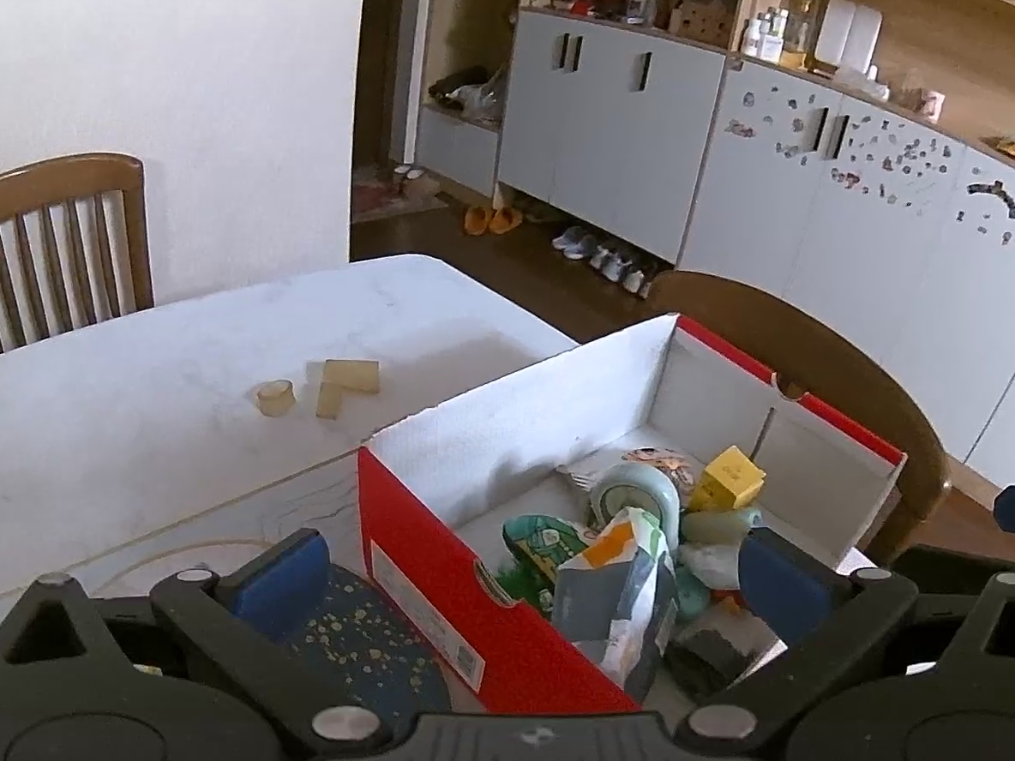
<question>the move from the red-edged white cardboard box seen at x=444, y=476 to the small yellow box seen at x=729, y=484 in camera left/right, up/down, forward/back?
A) left: 179 millimeters, down: 7 millimeters, forward: 5 millimeters
B) right: 179 millimeters, down: 7 millimeters, forward: 5 millimeters</question>
<answer>B</answer>
<question>In this gripper camera view, is the small yellow box seen at x=729, y=484 narrow enough to fit between fingers that open to 100 millimeters?
A) No
B) Yes</question>
<answer>B</answer>
